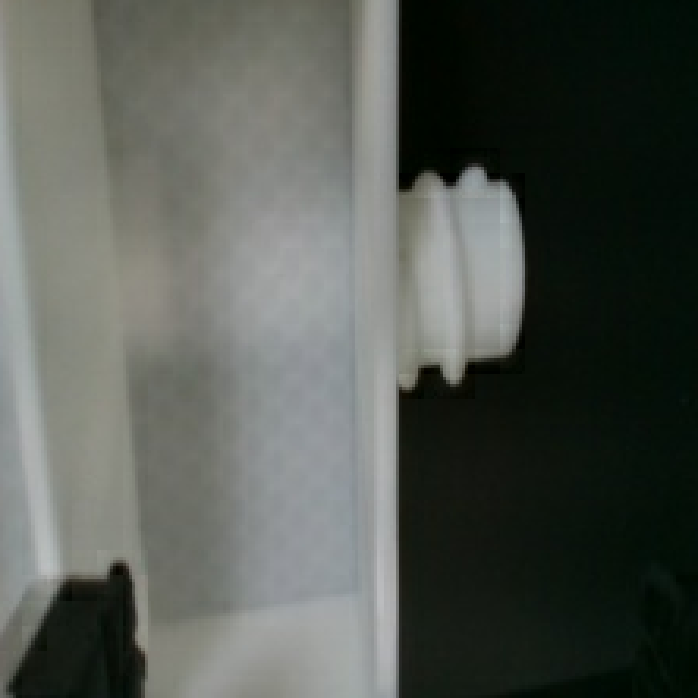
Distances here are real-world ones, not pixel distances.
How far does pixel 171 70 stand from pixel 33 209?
0.131 feet

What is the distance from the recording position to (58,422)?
0.096m

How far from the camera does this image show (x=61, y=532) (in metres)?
0.095

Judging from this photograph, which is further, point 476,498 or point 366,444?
point 476,498

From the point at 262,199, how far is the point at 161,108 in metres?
0.026

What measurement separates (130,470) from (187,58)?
0.062 meters

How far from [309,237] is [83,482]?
0.060 meters

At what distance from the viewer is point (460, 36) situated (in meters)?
0.123

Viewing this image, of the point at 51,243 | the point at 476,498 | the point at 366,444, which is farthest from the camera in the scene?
the point at 476,498

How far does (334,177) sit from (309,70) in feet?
0.052

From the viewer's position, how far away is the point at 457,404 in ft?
0.461

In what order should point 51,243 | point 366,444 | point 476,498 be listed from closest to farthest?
point 51,243, point 366,444, point 476,498

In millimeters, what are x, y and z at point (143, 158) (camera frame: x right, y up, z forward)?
(-50, 26, 121)

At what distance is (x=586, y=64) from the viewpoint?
0.419 ft

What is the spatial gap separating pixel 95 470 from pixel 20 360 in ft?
0.092

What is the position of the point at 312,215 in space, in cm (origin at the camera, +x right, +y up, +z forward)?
(-0.9, 1.9, 12.8)

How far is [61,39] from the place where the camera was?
10.3 cm

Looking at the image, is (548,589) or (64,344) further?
(548,589)

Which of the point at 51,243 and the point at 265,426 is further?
the point at 265,426

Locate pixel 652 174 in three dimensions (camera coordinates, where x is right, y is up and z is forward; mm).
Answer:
(82, 27, 134)

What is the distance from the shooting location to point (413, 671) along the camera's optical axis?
15.4 centimetres

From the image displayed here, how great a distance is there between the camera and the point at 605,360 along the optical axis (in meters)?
0.142

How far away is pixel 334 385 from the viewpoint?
136mm
